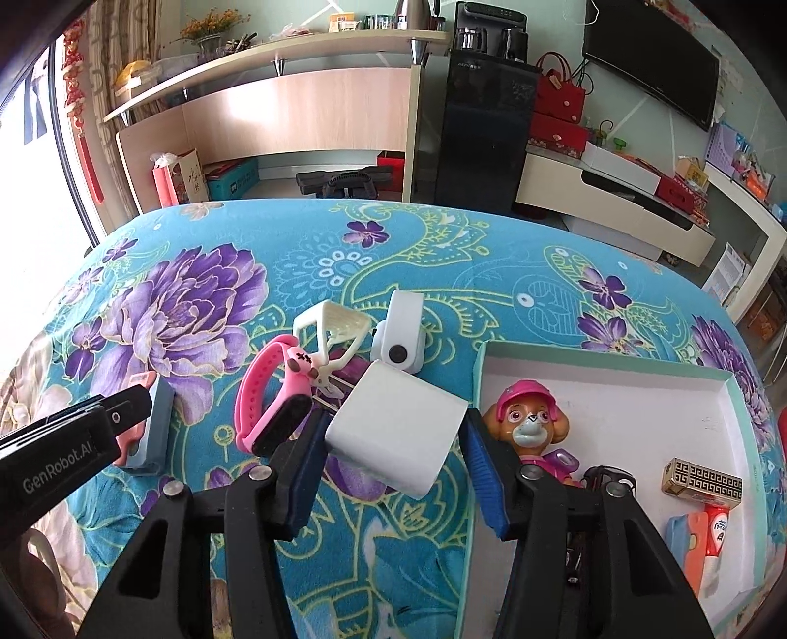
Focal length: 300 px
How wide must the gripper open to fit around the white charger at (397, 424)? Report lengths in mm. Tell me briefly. Probably around 42 mm.
